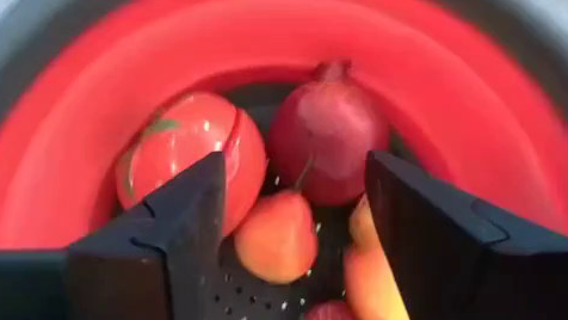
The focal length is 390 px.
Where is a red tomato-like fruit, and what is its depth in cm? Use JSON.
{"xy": [202, 125], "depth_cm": 13.4}
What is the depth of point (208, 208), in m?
0.085
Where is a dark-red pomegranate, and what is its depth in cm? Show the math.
Location: (329, 125)
Edge pixels: (284, 183), (371, 100)
Size in the image = sqrt((371 - 284)^2 + (183 - 100)^2) = 120 px
Physical size: about 4.5 cm
Depth = focal length * physical size / size in the image = 390 * 4.5 / 120 = 14.6 cm
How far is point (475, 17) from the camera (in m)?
0.133
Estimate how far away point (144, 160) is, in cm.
12.9
